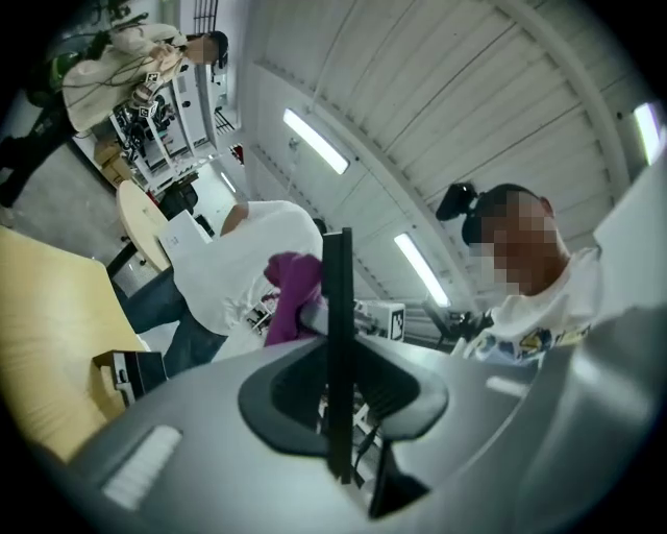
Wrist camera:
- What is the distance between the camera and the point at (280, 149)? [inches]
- ~103.0 in
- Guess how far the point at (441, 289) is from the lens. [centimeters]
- ~176.1 cm
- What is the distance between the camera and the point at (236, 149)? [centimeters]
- ~439.9 cm
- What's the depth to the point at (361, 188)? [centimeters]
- ~208.4 cm
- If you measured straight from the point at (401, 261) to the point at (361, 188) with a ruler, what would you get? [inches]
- ~51.9 in
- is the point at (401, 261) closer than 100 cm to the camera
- Nope
